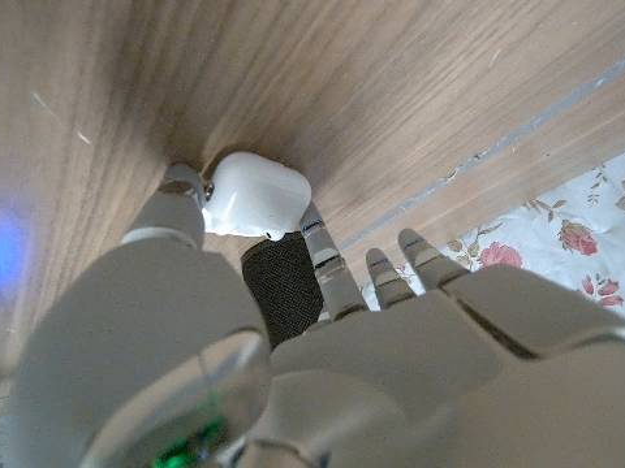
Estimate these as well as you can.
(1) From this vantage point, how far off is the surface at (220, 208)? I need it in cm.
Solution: About 13.6 centimetres from the camera.
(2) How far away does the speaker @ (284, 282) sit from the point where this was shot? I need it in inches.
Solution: 9.0 inches, roughly.
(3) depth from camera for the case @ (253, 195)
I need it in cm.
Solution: 13.8 centimetres or so.
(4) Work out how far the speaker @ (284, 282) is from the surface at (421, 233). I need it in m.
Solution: They're about 0.233 metres apart.
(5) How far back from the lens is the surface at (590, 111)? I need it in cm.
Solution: Roughly 22.6 centimetres from the viewpoint.
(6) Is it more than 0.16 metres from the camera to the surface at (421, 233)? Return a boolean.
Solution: True
